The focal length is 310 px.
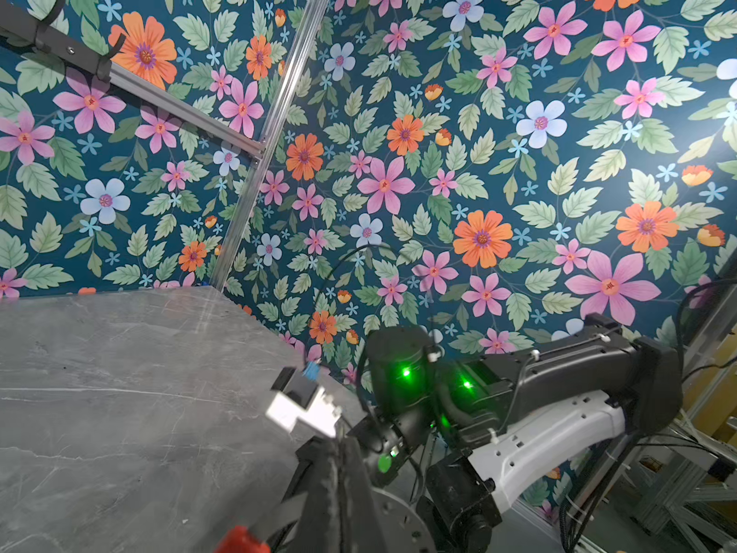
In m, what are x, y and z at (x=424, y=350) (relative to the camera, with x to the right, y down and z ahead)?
(0.053, 0.069, 0.308)

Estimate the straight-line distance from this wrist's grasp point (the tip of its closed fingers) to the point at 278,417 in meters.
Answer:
0.19

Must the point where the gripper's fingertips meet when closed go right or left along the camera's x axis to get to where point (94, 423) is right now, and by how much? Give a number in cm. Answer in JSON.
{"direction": "left", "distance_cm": 34.8}

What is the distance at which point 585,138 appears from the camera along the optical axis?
64.3 cm

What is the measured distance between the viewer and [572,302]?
0.66 meters

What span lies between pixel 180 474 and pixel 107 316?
359 mm

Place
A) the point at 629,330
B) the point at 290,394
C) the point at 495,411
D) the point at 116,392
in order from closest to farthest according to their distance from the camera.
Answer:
the point at 290,394
the point at 495,411
the point at 116,392
the point at 629,330

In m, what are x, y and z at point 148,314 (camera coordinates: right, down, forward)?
(-0.468, 0.076, 0.616)

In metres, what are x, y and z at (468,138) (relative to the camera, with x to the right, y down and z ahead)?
(0.217, -0.285, 0.709)

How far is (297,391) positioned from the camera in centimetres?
26.9

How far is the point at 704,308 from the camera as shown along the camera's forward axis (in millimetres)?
586

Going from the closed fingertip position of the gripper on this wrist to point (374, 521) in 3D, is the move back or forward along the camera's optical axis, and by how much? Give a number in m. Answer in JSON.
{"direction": "back", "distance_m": 0.030}

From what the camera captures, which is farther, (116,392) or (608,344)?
(116,392)

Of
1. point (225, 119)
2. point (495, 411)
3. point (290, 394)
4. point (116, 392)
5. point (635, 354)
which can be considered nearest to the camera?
point (290, 394)

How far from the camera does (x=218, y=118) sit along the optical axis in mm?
711

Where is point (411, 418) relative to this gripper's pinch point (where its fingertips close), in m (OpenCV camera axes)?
(0.050, 0.082, 0.220)

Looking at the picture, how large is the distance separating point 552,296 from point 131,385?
78.6 cm

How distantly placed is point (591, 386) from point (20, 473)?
0.61m

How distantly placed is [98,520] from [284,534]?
0.22 metres

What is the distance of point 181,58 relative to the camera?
58.3 centimetres

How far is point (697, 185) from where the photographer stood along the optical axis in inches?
23.46

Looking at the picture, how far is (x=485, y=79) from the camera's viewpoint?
696 millimetres

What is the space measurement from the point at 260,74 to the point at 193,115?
225mm

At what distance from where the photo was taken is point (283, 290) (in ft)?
2.87

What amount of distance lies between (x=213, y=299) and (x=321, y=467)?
84.2 centimetres

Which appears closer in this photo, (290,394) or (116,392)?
(290,394)

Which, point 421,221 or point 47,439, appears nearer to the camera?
point 47,439
